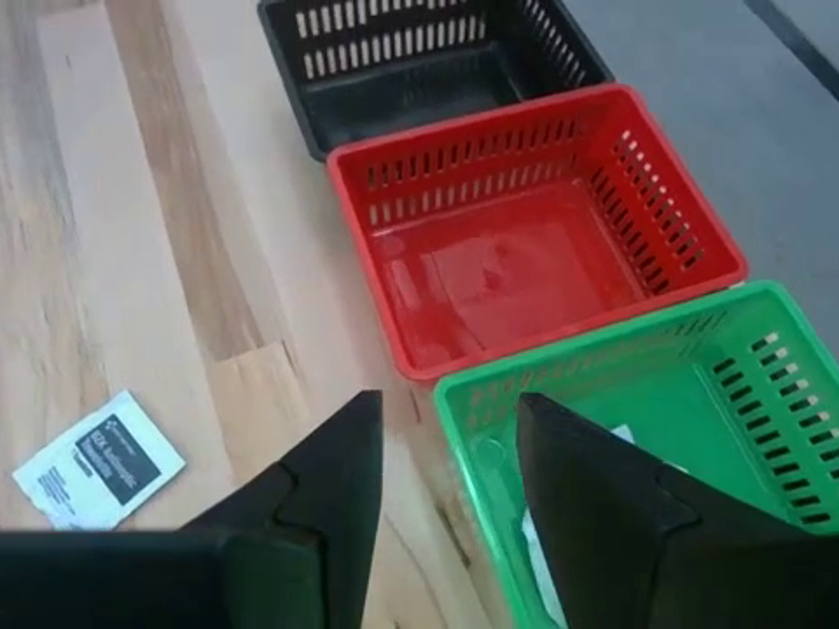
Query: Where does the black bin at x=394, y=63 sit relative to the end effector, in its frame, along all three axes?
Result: It's 1.4 centimeters to the left, 7.8 centimeters up and 28.0 centimeters forward.
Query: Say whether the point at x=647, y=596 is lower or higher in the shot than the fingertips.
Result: In the shot, the point at x=647, y=596 appears lower than the fingertips.
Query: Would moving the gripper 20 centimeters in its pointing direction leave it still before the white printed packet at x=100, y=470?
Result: nope
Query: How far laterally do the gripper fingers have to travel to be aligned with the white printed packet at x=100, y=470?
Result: For the white printed packet at x=100, y=470: 14.0 centimeters to the left.
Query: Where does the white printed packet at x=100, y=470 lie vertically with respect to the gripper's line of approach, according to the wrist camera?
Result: Shift 9.4 centimeters down to line up.
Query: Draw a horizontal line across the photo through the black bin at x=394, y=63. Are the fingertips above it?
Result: Nope.
